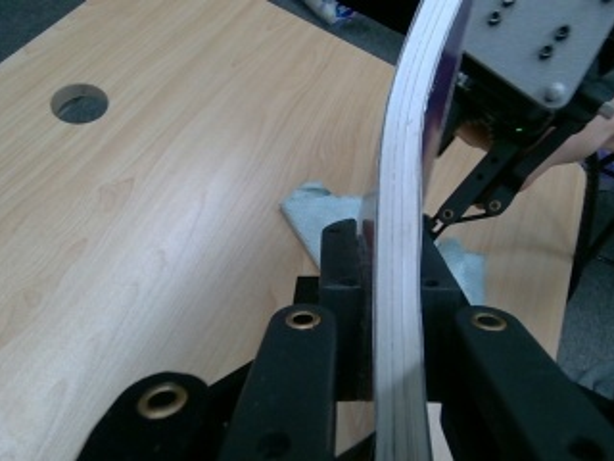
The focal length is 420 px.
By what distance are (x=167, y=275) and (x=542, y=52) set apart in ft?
1.008

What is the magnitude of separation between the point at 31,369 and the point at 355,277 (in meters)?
0.314

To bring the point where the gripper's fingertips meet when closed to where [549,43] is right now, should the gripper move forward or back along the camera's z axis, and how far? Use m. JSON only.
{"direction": "forward", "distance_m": 0.019}

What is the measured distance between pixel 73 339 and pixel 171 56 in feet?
0.989

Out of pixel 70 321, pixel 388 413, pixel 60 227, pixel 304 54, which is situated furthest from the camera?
pixel 304 54

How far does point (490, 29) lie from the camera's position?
0.139 m

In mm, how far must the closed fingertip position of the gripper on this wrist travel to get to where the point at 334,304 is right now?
31

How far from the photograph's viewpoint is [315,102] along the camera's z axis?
0.460m

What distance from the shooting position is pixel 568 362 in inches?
40.21

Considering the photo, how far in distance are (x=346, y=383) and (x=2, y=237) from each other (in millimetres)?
363

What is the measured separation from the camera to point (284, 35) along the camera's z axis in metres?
0.497

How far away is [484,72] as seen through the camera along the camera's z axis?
146 millimetres

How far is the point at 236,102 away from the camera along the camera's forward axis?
441mm

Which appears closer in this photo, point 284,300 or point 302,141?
point 284,300

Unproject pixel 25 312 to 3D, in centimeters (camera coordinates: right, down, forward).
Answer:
(-21.1, 6.1, 32.1)

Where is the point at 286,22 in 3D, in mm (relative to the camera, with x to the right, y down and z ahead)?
(-24, -254, 507)

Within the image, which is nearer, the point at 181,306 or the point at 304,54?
the point at 181,306

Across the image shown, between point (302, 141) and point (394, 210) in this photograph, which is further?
point (302, 141)

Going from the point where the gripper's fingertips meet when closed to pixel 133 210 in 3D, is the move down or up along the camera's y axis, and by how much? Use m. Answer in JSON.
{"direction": "up", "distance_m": 0.024}

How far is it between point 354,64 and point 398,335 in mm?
481

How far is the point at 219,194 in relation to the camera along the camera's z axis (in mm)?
391

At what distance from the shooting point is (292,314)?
0.077 m

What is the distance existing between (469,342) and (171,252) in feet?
1.069

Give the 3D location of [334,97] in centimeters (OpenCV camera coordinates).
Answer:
(3.2, -15.1, 46.8)

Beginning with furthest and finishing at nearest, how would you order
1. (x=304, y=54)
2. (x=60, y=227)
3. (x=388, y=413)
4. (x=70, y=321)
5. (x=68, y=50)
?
(x=304, y=54), (x=68, y=50), (x=60, y=227), (x=70, y=321), (x=388, y=413)

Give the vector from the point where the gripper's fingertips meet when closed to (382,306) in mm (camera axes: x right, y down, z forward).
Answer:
(-4, 6, -42)

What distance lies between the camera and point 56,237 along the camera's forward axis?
350mm
